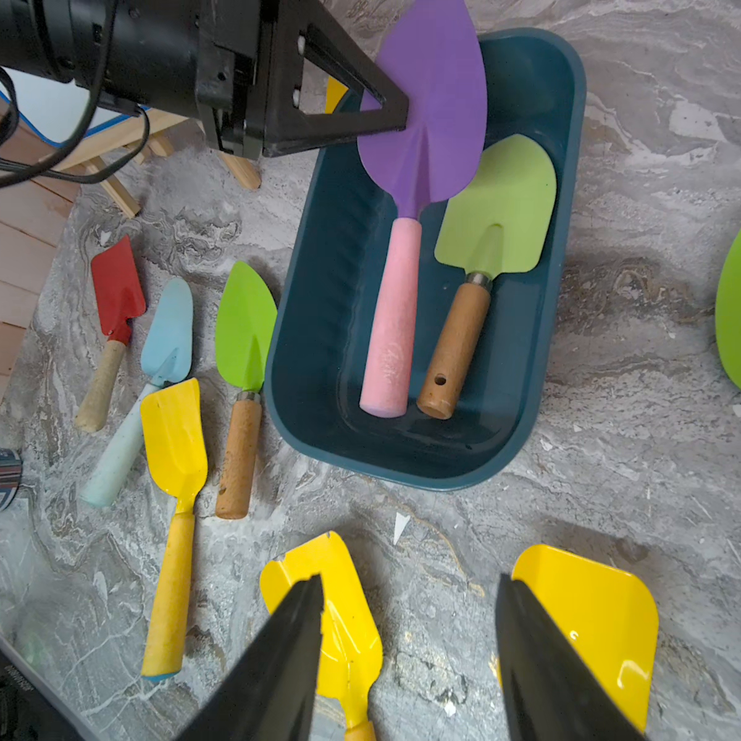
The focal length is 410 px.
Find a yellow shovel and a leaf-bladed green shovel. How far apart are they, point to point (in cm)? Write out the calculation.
Yellow shovel: at (170, 410), depth ≈ 35.1 cm
Leaf-bladed green shovel: at (244, 328), depth ≈ 35.5 cm
Difference across the image ≈ 8.9 cm
Depth difference = 35.5 - 35.1 = 0.4 cm
Straight-line distance = √(difference across the image² + depth difference²) = √(8.9² + 0.4²) = 8.9 cm
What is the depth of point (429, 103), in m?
0.231
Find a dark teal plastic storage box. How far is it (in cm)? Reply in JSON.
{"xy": [507, 392], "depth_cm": 25.9}
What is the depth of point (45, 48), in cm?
16.2
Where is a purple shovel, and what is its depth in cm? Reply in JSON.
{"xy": [421, 163], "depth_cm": 23.4}
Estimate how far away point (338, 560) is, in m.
0.261
